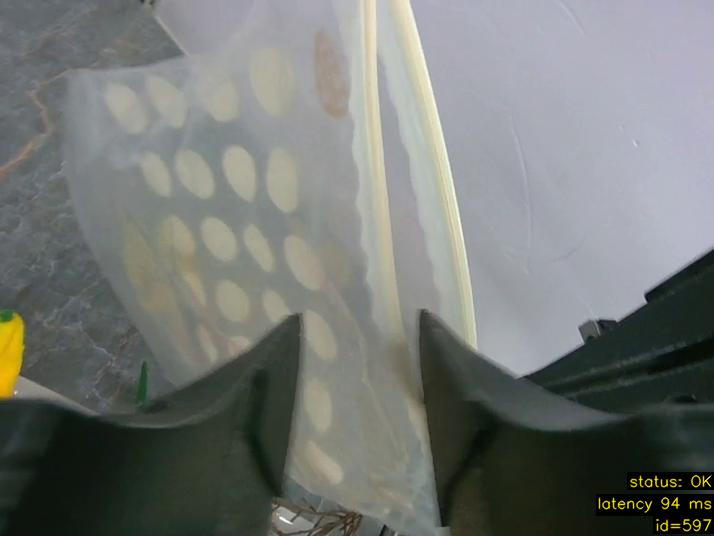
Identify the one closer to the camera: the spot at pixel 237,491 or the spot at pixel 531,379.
spot at pixel 237,491
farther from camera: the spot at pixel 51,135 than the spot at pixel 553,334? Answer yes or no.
No
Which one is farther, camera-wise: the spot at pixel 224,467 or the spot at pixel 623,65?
spot at pixel 623,65
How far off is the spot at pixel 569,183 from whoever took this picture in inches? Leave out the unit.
19.6
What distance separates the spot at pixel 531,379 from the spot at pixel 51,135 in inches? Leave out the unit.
19.4
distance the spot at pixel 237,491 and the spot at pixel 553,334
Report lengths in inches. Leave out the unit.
24.7
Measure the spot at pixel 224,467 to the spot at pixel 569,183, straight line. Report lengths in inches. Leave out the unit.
20.3
